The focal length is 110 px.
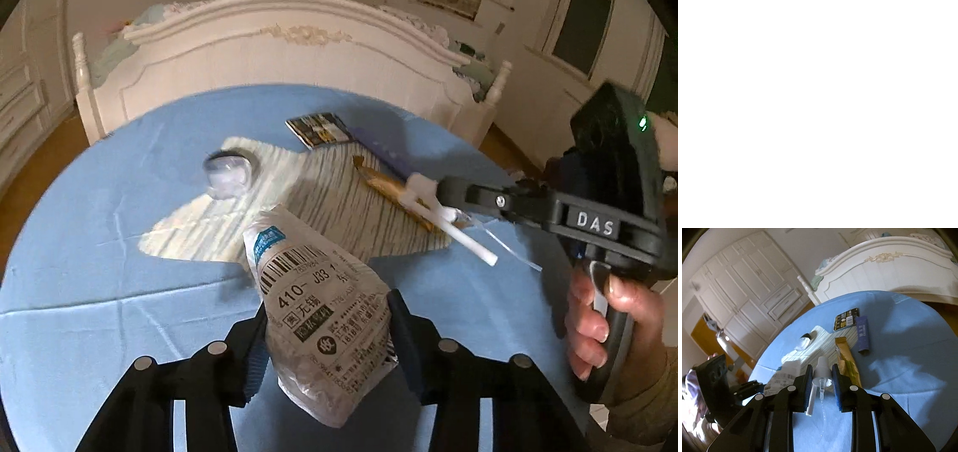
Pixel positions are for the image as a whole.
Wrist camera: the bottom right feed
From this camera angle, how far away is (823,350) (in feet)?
0.724

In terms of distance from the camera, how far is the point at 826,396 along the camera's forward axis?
5.80 inches

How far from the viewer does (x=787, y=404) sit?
0.060 m

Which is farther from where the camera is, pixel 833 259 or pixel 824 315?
pixel 833 259

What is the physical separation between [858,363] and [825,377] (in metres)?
0.071

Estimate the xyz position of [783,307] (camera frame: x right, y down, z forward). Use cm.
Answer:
(-81.3, -75.8, 215.0)

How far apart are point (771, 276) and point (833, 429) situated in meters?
2.562

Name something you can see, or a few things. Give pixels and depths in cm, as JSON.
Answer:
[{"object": "black printed card", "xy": [846, 319], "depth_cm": 24.0}, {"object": "gold wrapper", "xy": [848, 362], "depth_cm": 15.6}, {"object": "purple wrapper", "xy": [863, 335], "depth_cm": 17.9}]

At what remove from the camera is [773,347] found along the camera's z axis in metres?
0.372

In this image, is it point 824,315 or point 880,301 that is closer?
point 880,301

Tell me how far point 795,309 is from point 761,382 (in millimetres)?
2372

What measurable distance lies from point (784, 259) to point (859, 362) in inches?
114.19

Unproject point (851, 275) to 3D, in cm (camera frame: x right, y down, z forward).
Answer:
(27.5, -60.2, 79.3)

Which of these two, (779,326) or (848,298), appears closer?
(848,298)

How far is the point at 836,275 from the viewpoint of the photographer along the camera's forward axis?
86.8cm

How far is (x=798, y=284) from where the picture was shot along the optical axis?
7.596ft

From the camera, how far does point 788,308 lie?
2.241 metres

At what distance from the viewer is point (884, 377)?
0.117 metres
